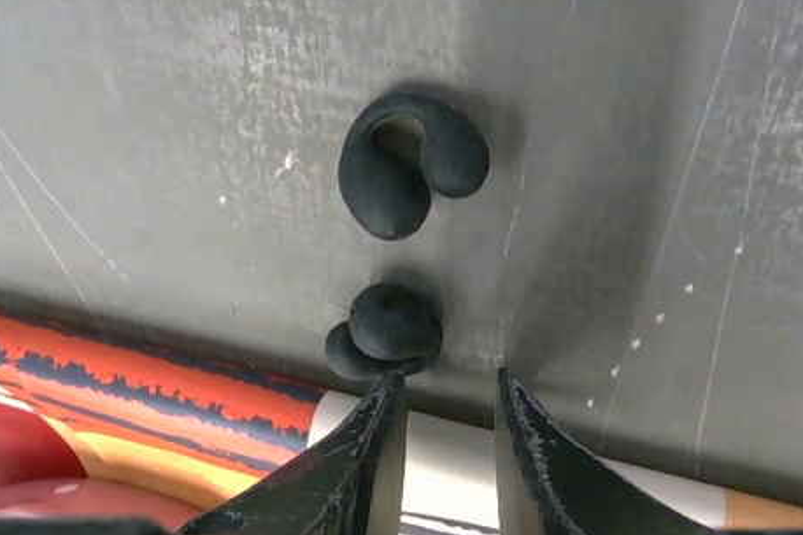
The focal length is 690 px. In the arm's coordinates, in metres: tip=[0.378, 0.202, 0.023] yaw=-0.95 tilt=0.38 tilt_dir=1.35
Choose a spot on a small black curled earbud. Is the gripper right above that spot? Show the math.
Small black curled earbud: at (384, 190)
Spot straight below the gripper: (458, 367)
Gap right in the picture: about -0.010 m
Gap up in the picture: about 0.049 m
Picture right, in the arm's axes = (cos(yaw), sin(yaw)) = (cos(-0.95), sin(-0.95)) = (0.582, -0.813)
Picture up, in the arm's axes = (-sin(yaw), cos(yaw)) = (0.813, 0.582)
Move = gap right * picture right + gap up * picture up = -0.010 * (0.582, -0.813) + 0.049 * (0.813, 0.582) = (0.034, 0.037) m
Target = tip + move = (0.378, 0.202) + (0.034, 0.037) = (0.412, 0.239) m
Length of the move = sqrt(0.034^2 + 0.037^2) = 0.050 m
Lined up (within 0.02 m)? 0.050 >= 0.02, so no
